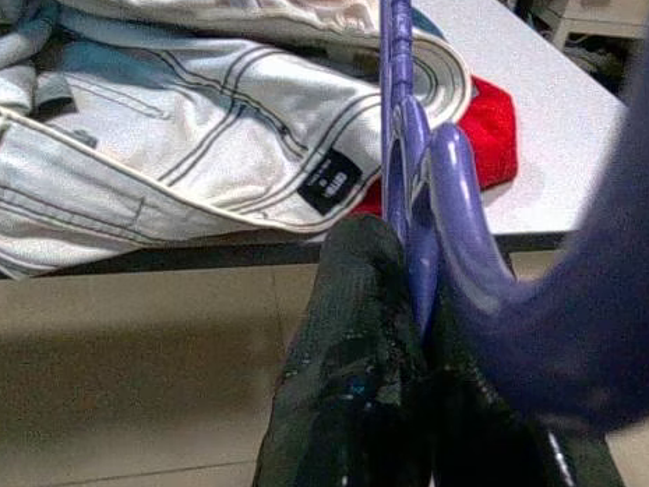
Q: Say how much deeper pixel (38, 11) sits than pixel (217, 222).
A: Pixel (38, 11) sits 51 mm further back.
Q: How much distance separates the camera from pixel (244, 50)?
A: Approximately 281 mm.
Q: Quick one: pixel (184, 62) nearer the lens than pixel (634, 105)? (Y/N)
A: N
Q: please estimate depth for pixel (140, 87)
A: It's 305 mm away.
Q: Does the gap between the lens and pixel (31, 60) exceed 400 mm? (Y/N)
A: N
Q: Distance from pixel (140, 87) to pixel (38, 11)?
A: Straight line: 67 mm.
